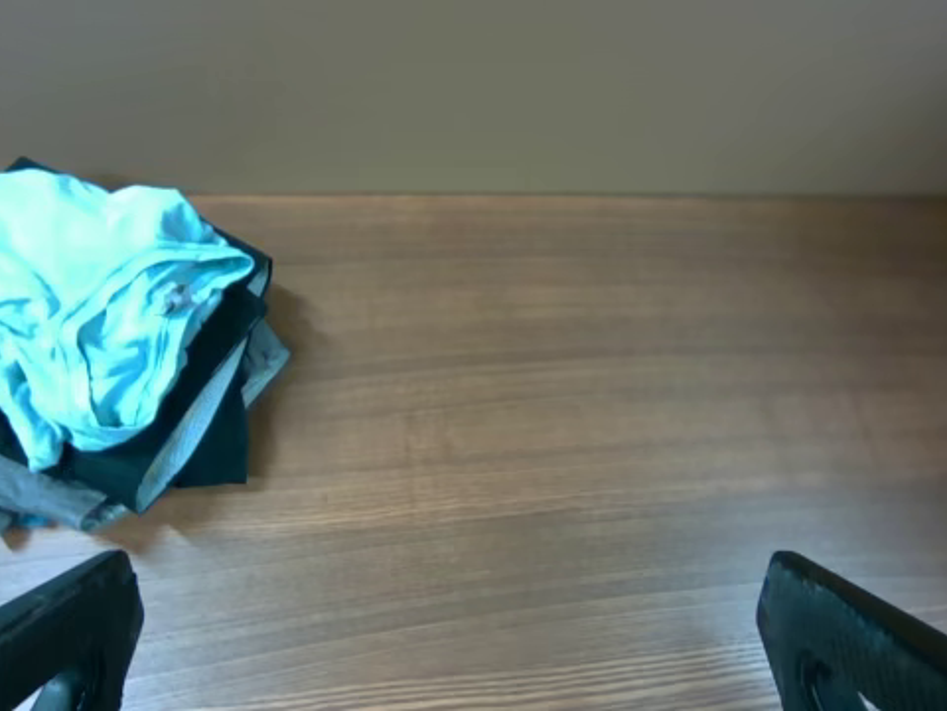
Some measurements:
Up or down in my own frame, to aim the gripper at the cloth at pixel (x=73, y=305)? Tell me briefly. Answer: It's down in the gripper's frame.
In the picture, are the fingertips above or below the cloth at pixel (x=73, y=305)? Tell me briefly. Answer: In the picture, the fingertips are below the cloth at pixel (x=73, y=305).
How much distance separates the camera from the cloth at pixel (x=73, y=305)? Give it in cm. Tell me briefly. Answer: Its depth is about 42.8 centimetres.
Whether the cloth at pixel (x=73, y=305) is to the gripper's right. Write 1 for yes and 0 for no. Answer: 0
